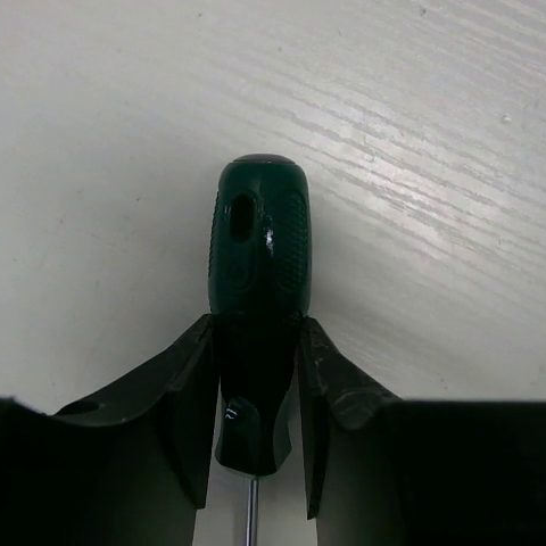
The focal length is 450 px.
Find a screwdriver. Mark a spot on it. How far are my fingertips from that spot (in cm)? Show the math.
Where the fingertips would meet: pixel (259, 327), depth ≈ 14.9 cm
Screwdriver: pixel (259, 255), depth ≈ 11.9 cm
Ahead = object depth − fingertip depth = 11.9 − 14.9 = -3.0 cm
Right of the fingertips ≈ 0.1 cm
Down from the fingertips ≈ -2.3 cm
Straight-line distance = √(ahead² + right² + down²) = √((-3.0)² + 0.1² + (-2.3)²) = 3.8 cm
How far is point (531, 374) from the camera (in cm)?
14.7
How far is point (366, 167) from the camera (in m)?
0.141
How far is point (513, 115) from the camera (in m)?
0.135
